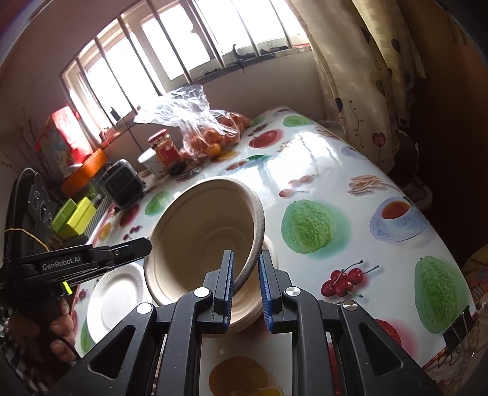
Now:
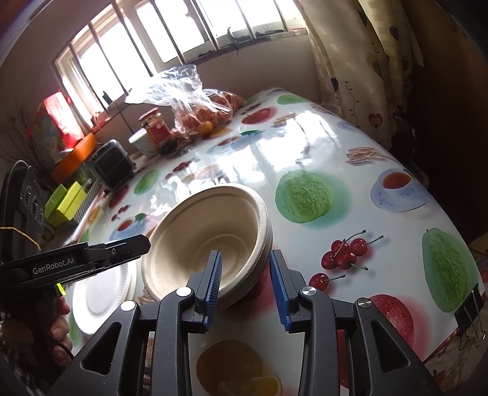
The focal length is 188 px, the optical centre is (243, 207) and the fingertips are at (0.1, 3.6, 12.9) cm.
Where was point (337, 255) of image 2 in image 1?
[335, 283]
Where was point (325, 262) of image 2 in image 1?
[325, 290]
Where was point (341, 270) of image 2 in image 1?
[338, 298]
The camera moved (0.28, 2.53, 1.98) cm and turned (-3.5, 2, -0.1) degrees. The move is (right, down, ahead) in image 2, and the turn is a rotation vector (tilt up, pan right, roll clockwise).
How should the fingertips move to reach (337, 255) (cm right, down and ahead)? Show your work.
Match in image 1: (335, 283)
Lens distortion: too large to triangulate
Estimated depth ≈ 15.9 cm
Right of the camera ≈ 8.9 cm
Down from the camera ≈ 4.6 cm
From the fingertips = (right, down, depth) - fingertips = (8.9, 4.6, 15.9) - (0.1, 3.6, 12.9) = (8.8, 1.0, 3.0) cm
Would closing now pinch that exact spot? no
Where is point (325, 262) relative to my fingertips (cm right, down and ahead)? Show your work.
Match in image 1: (325, 290)
Lens distortion: too large to triangulate
Estimated depth ≈ 16.0 cm
Right of the camera ≈ 7.8 cm
Down from the camera ≈ 5.2 cm
From the fingertips = (right, down, depth) - fingertips = (7.8, 5.2, 16.0) - (0.1, 3.6, 12.9) = (7.7, 1.6, 3.1) cm
Would closing now pinch that exact spot? no
